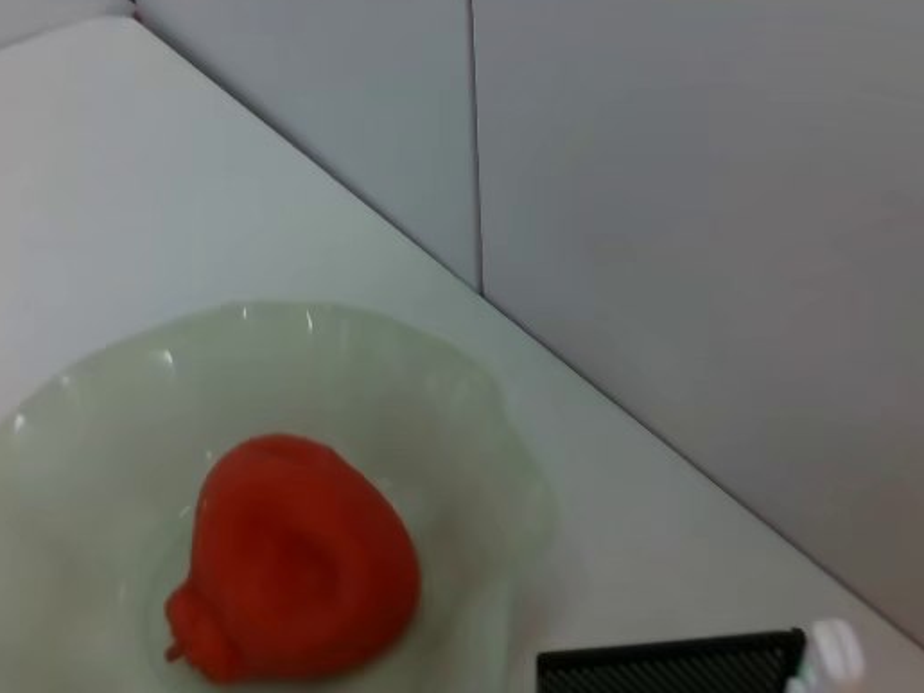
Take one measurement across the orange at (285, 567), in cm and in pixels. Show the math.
Real size ≈ 8.4 cm
Endpoints: (192, 539), (416, 608)
Size in pixels = √((416 - 192)² + (608 - 539)²) = 234 px
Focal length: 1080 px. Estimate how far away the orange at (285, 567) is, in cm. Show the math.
Depth = focal length · real size / size in pixels = 1080 · 8.4 / 234 = 38.8 cm
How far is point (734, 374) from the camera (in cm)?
41.0
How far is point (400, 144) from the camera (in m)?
0.544
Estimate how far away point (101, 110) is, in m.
0.686
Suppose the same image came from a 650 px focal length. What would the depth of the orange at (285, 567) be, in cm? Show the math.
Depth = focal length · real size / size in pixels = 650 · 8.4 / 234 = 23.3 cm
